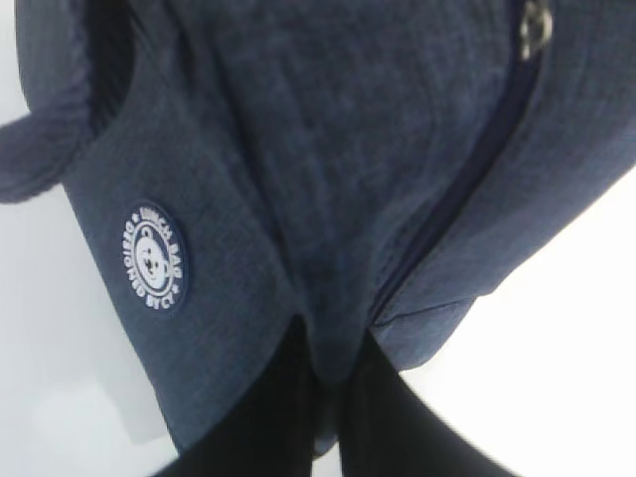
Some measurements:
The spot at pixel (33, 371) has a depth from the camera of 22.0 centimetres.
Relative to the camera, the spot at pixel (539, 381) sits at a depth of 26.3 centimetres.
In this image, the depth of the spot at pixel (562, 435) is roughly 25.4 centimetres.
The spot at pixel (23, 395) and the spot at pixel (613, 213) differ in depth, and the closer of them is the spot at pixel (23, 395).
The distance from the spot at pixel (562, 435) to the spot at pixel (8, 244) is 29.3 centimetres.
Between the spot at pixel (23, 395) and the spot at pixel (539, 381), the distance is 25.1 centimetres.
